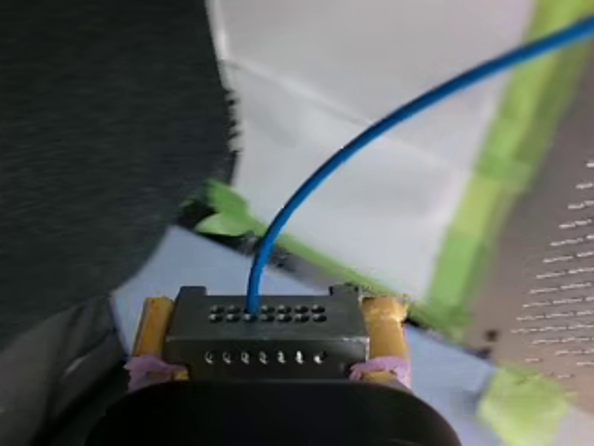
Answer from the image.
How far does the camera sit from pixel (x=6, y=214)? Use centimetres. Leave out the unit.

44.4

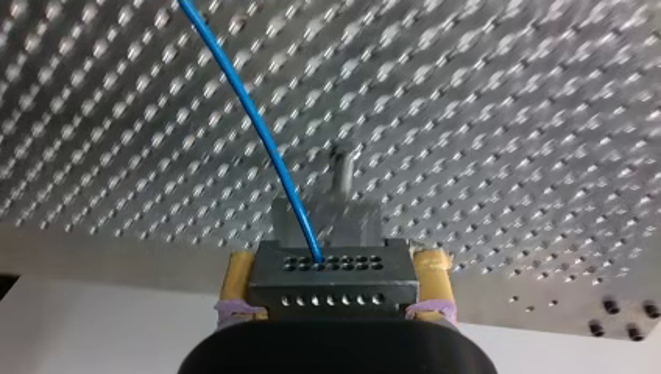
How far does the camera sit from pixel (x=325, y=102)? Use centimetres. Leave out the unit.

27.1

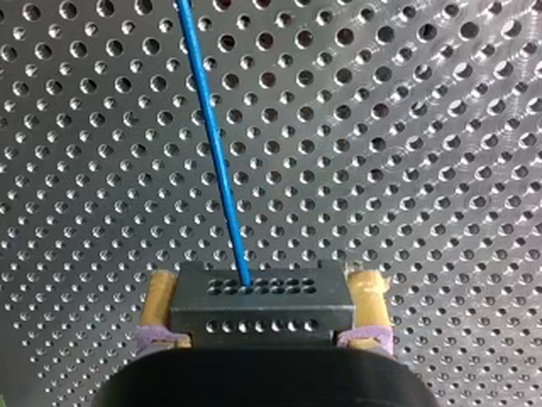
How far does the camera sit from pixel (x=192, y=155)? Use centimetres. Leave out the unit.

30.3

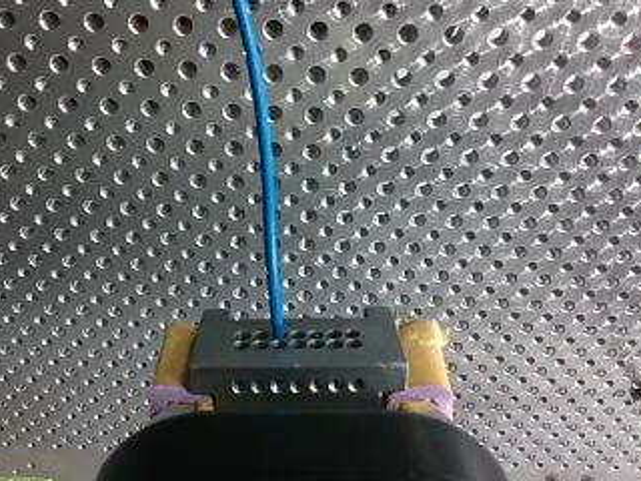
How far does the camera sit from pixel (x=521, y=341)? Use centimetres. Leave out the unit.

39.3

